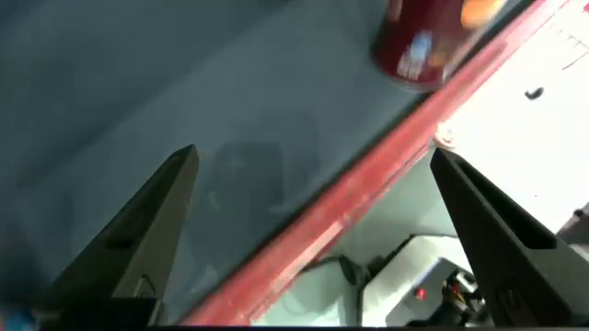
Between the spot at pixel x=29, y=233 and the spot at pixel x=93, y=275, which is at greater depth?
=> The spot at pixel x=29, y=233.
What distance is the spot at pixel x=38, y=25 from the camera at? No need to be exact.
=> 0.27 m.
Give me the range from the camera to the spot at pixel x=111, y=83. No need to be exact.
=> 0.25 m.
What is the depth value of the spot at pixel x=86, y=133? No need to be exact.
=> 0.23 m.
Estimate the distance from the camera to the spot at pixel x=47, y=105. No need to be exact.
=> 0.24 m.
